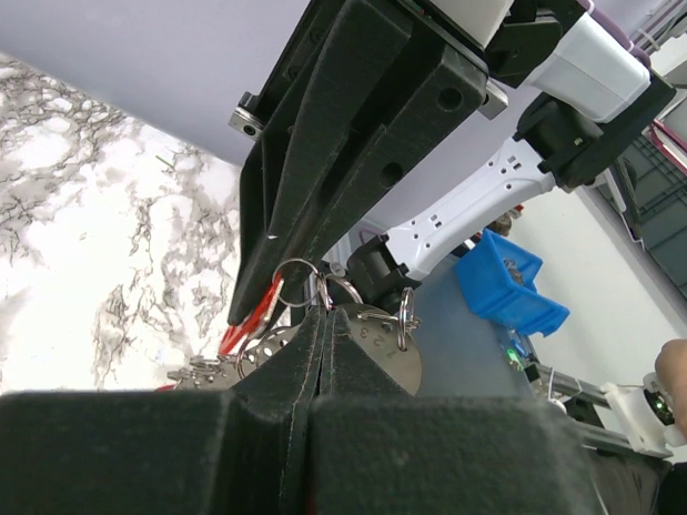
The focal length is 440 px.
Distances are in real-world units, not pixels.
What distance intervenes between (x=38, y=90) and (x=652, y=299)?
2.430m

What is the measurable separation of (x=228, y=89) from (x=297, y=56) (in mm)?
560

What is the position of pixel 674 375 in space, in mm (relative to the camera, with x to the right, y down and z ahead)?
(698, 249, 898)

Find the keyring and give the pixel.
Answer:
[304,281]

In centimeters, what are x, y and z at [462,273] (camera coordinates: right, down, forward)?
(25.3, 3.4, 92.2)

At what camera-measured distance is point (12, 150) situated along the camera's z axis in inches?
18.78

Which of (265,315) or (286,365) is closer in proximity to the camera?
(286,365)

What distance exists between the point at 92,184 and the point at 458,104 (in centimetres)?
49.9

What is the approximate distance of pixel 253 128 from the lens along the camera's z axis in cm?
20.2

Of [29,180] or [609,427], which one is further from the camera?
[609,427]

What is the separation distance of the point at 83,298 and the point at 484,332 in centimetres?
71.0

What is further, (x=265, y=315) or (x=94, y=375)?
(x=94, y=375)

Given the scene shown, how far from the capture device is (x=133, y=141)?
1.972 ft

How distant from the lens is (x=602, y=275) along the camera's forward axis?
7.377 feet

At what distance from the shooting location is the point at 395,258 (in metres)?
0.526

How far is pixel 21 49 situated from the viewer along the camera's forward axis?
580 mm

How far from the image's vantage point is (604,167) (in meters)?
0.451

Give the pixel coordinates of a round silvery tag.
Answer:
(380, 347)

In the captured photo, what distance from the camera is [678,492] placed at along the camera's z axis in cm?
87.8
